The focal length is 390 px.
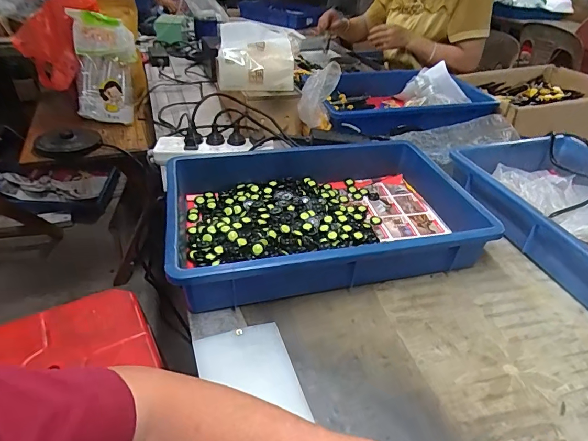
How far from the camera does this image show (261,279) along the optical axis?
45.3 centimetres

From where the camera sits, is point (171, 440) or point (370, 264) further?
point (370, 264)

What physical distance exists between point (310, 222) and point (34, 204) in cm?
137.5

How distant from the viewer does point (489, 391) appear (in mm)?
402

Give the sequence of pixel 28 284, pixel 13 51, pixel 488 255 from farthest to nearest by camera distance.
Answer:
pixel 28 284 > pixel 13 51 > pixel 488 255

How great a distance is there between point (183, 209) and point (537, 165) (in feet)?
2.200

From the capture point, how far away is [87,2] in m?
0.953

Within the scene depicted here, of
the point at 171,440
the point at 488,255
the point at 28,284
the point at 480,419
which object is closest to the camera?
the point at 171,440

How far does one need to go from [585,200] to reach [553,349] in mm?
328

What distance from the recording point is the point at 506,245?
1.942ft

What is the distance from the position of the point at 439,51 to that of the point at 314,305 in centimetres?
102.6

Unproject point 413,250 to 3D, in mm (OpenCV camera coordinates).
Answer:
(149, 37, 478)

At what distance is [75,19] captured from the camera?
0.962 m

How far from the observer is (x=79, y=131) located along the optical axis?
40.44 inches

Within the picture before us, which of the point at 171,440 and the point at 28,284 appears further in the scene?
the point at 28,284

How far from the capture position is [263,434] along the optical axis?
27.5cm

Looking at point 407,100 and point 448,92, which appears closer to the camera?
point 448,92

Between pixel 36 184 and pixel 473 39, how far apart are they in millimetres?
1626

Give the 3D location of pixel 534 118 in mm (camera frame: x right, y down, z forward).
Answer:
(578, -245, 911)

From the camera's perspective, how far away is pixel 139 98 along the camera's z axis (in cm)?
112.4

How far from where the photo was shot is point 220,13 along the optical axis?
143.3 centimetres

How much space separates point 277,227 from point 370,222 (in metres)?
0.158

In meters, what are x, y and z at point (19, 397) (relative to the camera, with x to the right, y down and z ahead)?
(-0.144, 0.093, 0.216)
